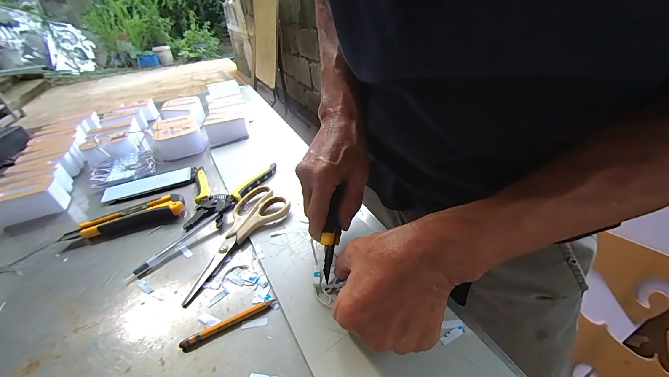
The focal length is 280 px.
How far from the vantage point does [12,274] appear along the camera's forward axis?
1.146 ft

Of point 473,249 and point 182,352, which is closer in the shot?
point 473,249

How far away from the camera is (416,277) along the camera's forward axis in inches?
7.77

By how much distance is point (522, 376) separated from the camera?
0.225m

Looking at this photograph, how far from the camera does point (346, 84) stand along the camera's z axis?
32.1 cm

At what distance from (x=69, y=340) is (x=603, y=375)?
1096mm

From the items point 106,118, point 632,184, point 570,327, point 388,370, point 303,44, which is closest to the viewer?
point 632,184

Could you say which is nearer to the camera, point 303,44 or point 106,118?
point 106,118

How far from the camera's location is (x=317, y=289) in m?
0.297

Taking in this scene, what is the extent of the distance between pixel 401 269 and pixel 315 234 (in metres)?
0.128

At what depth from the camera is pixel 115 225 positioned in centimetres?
39.3

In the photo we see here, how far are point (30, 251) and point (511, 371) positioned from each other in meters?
0.579

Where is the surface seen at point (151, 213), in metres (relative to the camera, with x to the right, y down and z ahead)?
(-0.262, 0.035, 0.404)

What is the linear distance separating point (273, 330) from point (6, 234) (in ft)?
1.467

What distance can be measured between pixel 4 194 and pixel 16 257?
0.381ft

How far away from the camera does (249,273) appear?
1.074 feet

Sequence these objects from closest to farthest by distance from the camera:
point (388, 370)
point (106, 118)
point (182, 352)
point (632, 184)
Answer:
point (632, 184), point (388, 370), point (182, 352), point (106, 118)

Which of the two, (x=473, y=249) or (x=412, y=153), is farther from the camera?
(x=412, y=153)

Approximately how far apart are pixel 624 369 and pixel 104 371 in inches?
41.37

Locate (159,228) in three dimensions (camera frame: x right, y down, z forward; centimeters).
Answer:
(-24.8, 5.6, 39.8)

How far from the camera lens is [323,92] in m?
0.345

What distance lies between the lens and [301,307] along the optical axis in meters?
0.285

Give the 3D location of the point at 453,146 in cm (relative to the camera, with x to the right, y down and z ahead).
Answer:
(11.4, -4.0, 26.8)
